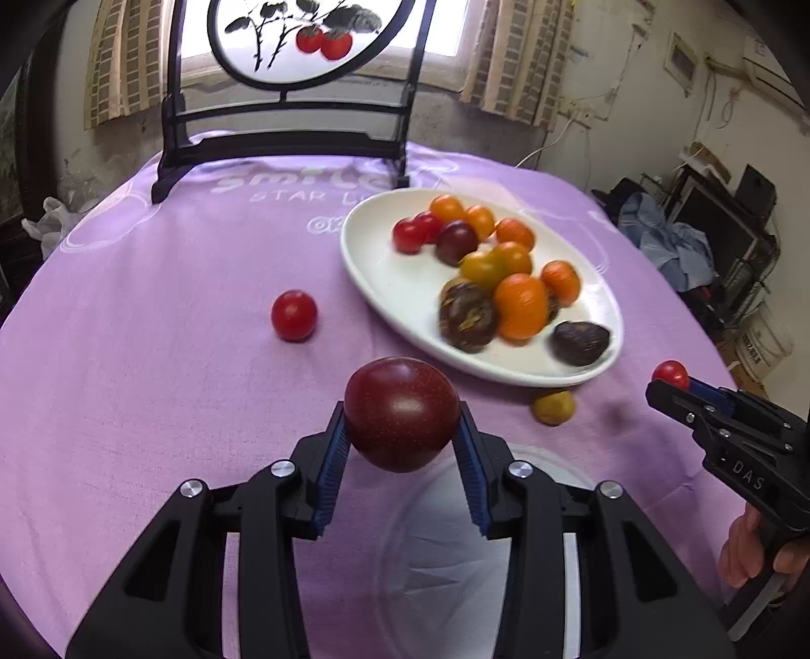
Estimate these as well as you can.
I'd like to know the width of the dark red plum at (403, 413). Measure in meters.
0.040 m
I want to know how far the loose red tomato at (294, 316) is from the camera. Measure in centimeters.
18.1 cm
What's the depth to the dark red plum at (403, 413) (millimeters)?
95 mm
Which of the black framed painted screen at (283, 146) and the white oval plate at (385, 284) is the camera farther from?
The black framed painted screen
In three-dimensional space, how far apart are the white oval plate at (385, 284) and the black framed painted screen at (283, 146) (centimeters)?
30.1 cm
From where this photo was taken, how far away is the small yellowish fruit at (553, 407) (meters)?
0.174 m
